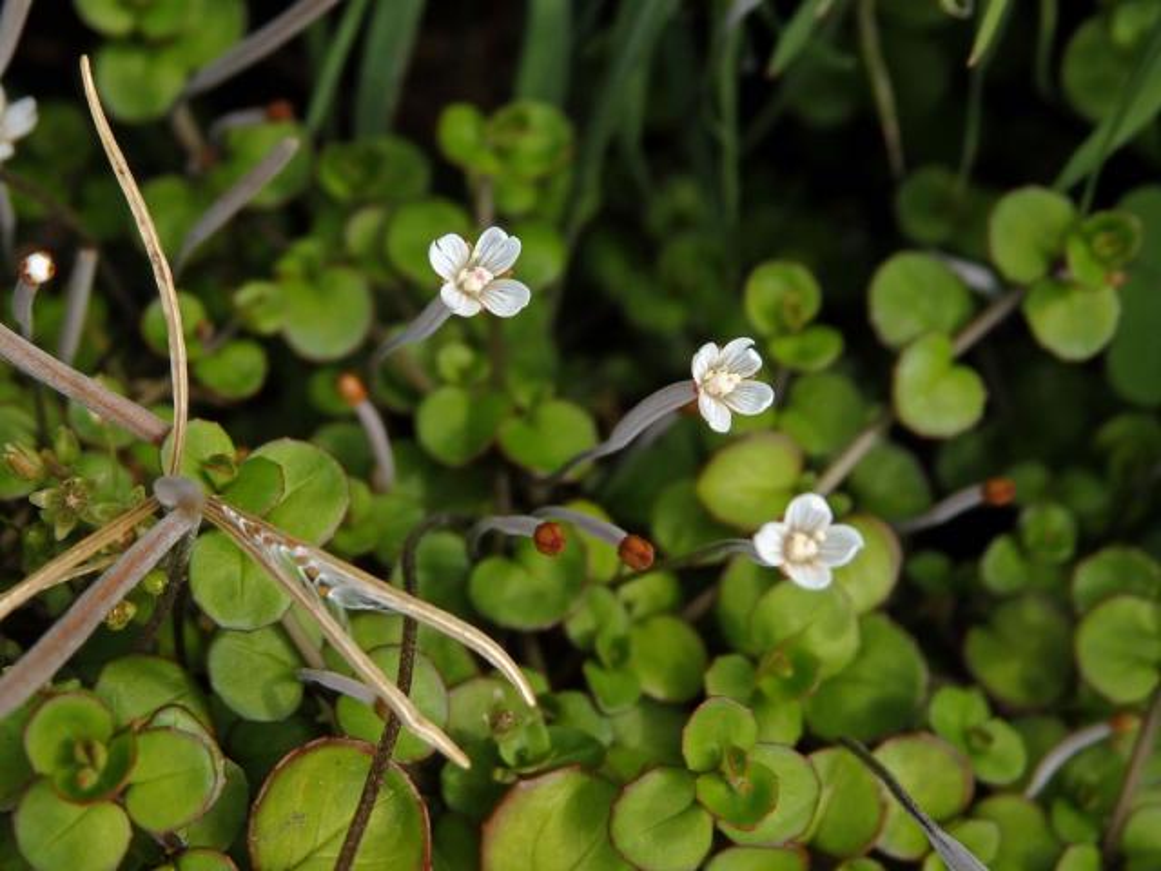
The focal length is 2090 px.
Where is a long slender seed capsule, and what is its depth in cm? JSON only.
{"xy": [153, 260], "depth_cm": 12.8}
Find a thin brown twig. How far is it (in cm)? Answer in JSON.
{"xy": [1132, 775], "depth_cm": 14.4}
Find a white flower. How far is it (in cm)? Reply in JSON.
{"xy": [808, 543], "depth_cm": 13.1}
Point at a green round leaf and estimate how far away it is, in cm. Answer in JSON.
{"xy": [871, 686], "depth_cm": 14.4}
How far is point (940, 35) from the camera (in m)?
0.18
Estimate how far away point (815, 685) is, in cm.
14.0
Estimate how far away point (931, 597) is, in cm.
16.0
